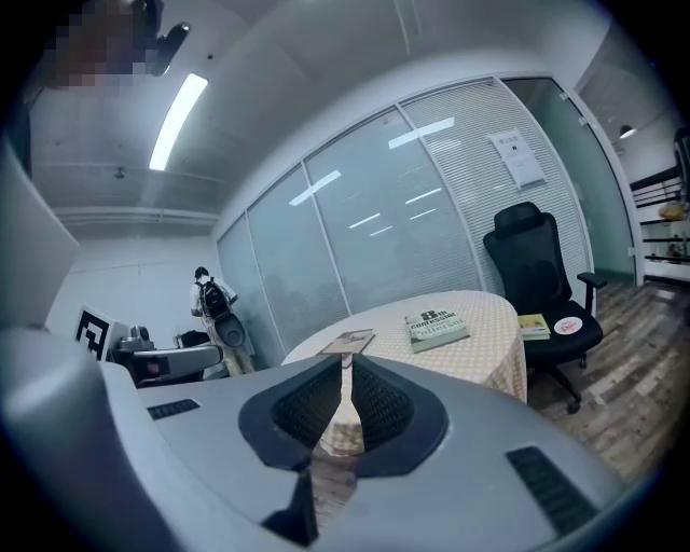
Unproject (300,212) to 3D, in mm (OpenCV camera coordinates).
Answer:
(-475, -641, 1582)

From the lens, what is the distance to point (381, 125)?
1136 millimetres

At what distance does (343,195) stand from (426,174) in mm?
710

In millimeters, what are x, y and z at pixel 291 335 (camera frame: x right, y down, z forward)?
(-649, 716, 1812)

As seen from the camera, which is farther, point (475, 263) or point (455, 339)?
point (475, 263)

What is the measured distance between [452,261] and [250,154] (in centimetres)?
280.3

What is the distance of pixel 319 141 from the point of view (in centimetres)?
140.1

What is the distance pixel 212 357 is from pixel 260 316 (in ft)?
7.188

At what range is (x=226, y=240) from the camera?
228.1 centimetres

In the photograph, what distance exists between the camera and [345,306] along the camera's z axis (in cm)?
146.3

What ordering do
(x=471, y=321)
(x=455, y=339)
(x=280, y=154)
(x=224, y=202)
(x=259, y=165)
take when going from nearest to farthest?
(x=455, y=339), (x=471, y=321), (x=280, y=154), (x=259, y=165), (x=224, y=202)

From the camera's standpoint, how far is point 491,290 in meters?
0.940

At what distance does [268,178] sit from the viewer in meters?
1.738

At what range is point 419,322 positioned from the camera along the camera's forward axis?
0.536 meters

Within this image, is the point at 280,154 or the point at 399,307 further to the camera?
the point at 280,154

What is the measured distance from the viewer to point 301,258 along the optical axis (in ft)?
5.332

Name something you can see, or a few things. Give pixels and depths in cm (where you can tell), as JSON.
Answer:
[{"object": "green book", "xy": [438, 330], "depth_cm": 42.6}, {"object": "brown book", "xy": [348, 343], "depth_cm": 59.0}, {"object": "black office chair", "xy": [534, 270]}]

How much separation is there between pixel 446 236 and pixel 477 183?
47.0 cm
